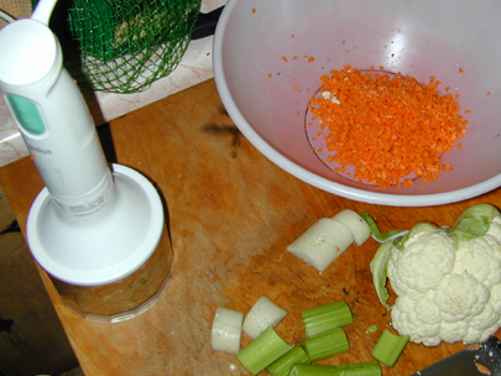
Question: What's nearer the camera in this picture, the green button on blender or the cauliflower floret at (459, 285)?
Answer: the green button on blender

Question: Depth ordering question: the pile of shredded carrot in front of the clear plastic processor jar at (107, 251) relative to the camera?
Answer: no

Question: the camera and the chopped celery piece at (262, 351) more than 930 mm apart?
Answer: no

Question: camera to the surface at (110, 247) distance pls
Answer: 596 mm

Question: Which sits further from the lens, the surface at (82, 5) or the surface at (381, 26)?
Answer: the surface at (381, 26)

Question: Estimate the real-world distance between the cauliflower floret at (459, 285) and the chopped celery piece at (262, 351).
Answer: 194 mm

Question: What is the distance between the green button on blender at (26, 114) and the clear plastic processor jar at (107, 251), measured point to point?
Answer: 155 mm

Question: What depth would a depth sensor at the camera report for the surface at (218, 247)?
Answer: 725 mm

